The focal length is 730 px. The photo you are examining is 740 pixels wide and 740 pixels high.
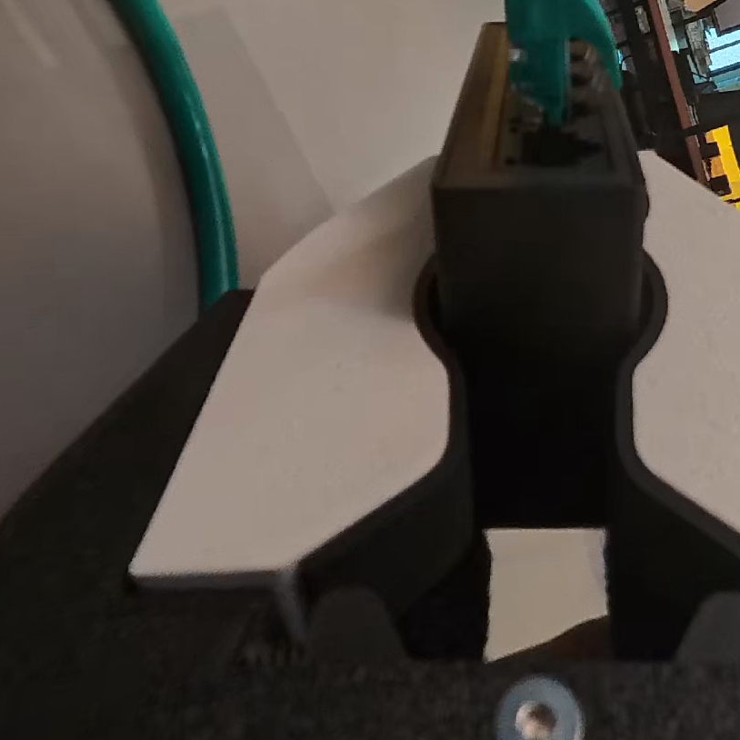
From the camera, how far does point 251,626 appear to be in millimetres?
69

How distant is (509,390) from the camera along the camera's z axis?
0.09 metres

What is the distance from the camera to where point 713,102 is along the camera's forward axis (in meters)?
2.59

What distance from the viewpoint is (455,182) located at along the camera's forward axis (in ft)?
0.25

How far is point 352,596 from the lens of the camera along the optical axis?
6.7 cm

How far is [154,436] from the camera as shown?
84 millimetres

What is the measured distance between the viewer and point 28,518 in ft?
0.26

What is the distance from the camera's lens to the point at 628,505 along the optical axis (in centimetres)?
7.2
